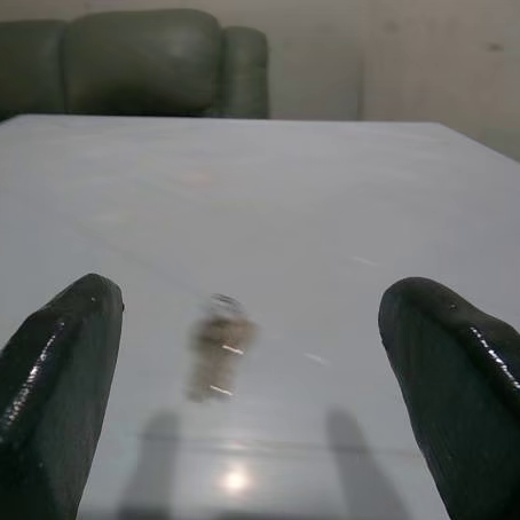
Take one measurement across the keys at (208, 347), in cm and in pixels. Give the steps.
Physical span ≈ 2.9 cm
Edges: (191, 340), (238, 359)
Apparent span = √((238 − 191)² + (359 − 340)²) = 51 px
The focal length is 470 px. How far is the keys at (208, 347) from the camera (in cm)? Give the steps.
Depth = focal length × physical span / apparent span = 470 × 2.9 / 51 = 26.7 cm
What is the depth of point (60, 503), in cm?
6.7
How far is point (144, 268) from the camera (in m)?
0.346
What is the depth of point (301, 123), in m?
0.875
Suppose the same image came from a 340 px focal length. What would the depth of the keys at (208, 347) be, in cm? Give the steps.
Depth = focal length × physical span / apparent span = 340 × 2.9 / 51 = 19.3 cm
